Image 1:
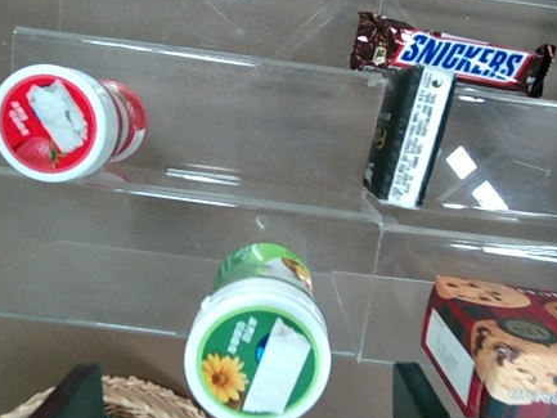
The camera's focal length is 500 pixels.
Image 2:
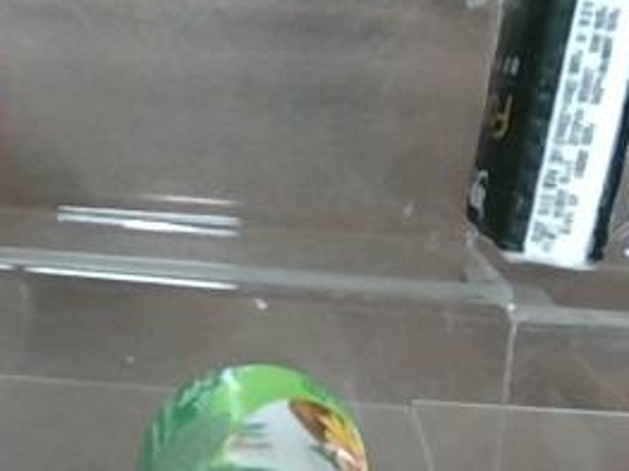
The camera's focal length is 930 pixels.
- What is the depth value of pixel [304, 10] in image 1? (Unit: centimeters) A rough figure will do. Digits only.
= 38
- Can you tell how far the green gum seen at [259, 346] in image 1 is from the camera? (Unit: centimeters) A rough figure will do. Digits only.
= 18
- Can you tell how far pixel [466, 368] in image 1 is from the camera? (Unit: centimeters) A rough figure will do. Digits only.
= 21
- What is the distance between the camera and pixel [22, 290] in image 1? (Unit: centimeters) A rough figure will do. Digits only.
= 27
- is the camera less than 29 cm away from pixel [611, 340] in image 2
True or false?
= True.
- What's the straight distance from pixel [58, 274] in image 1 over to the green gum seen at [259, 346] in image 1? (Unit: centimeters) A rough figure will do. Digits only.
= 14
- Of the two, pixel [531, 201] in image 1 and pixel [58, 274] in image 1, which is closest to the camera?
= pixel [58, 274] in image 1
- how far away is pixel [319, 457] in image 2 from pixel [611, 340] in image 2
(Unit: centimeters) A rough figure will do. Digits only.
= 9
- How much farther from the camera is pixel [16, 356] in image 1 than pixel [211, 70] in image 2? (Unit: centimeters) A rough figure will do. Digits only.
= 8
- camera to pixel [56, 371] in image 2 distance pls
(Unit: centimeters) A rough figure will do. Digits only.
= 23
